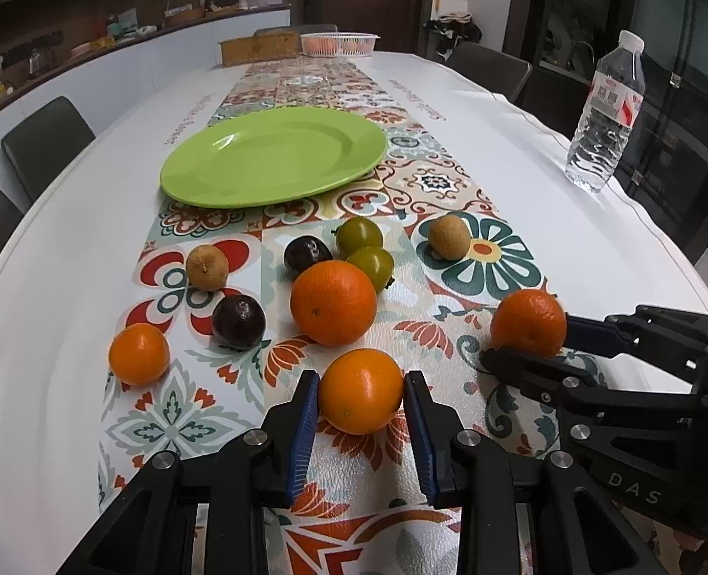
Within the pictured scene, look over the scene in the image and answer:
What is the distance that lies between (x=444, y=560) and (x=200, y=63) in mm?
2194

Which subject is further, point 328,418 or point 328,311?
point 328,311

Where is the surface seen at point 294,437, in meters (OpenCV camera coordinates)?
(-0.017, 0.041, 0.078)

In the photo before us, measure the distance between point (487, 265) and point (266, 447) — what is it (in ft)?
0.583

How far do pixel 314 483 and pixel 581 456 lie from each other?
102 mm

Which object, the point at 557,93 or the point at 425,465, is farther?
the point at 557,93

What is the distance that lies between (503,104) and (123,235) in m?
0.688

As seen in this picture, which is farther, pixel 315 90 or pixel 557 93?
pixel 557 93

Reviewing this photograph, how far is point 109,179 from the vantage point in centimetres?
28.9

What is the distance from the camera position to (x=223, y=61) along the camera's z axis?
2.509 feet

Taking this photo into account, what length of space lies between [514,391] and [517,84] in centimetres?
71.2

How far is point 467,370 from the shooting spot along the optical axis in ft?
0.488

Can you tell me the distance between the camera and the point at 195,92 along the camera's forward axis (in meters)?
0.555

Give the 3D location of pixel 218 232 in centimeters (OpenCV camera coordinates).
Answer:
(-9.9, -4.0, 21.3)

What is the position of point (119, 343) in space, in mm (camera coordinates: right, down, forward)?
(-115, 26, 121)

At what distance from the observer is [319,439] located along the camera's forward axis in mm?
125

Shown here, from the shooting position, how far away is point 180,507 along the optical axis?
0.175 feet

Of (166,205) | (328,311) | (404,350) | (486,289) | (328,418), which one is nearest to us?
(328,418)

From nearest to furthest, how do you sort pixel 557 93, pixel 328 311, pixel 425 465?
1. pixel 425 465
2. pixel 328 311
3. pixel 557 93

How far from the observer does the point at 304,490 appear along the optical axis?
109mm

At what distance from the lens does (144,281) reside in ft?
0.593

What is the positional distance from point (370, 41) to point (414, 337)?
1.055 metres

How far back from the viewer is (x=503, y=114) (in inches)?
18.45
